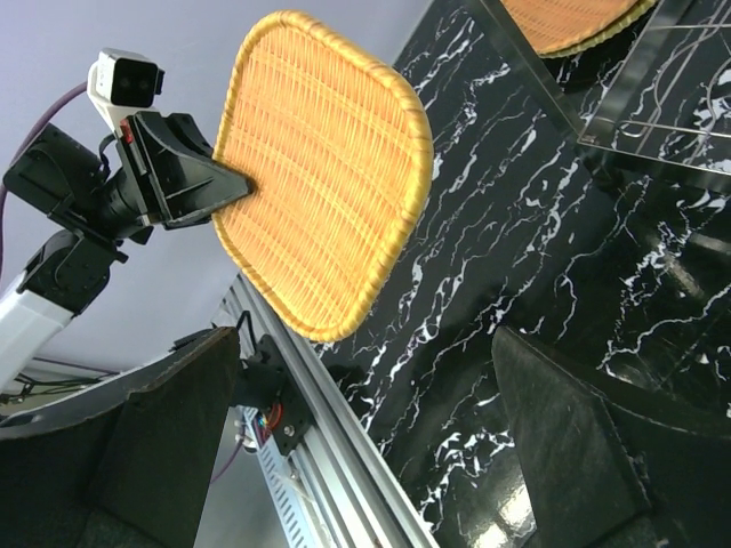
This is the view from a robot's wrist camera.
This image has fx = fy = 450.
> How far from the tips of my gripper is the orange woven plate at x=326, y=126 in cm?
Estimated at 19.5 centimetres.
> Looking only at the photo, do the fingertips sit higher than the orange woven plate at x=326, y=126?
No.
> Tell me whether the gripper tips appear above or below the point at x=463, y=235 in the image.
The gripper tips appear below the point at x=463, y=235 in the image.
